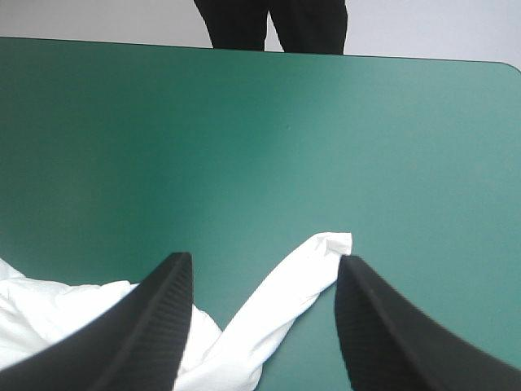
Check whether the smooth teal-green table cover located at (143, 152) sits less than 20 cm away from the jaw tips. Answer yes or no.
Answer:
no
Please estimate the fingertips' distance from the white cloth located at (41, 311). No need to be exact.
Answer:
38 cm
